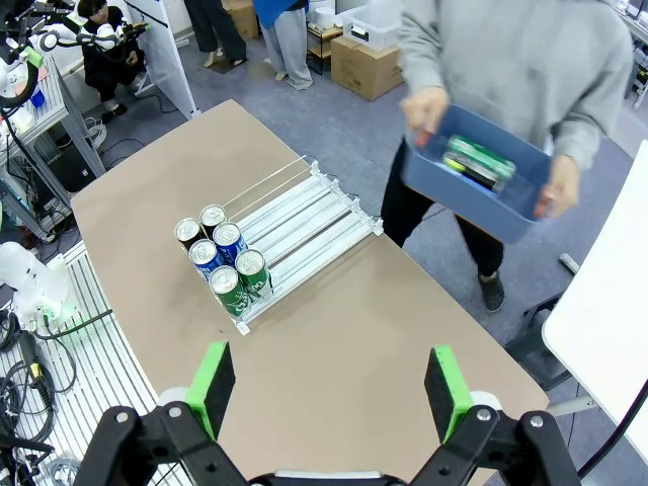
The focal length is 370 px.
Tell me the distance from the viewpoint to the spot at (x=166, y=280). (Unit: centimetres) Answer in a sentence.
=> Looking through the camera, the spot at (x=166, y=280) is about 76.2 centimetres away.
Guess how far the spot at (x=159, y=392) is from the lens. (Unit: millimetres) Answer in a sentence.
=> The spot at (x=159, y=392) has a depth from the camera of 640 millimetres.
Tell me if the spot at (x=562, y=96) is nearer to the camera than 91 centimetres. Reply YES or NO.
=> YES.
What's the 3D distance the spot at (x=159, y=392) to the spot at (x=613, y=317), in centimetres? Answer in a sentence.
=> The spot at (x=159, y=392) and the spot at (x=613, y=317) are 105.7 centimetres apart.
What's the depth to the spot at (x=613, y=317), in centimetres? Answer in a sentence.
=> The camera is separated from the spot at (x=613, y=317) by 69.1 centimetres.
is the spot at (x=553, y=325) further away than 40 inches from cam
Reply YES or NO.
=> NO.
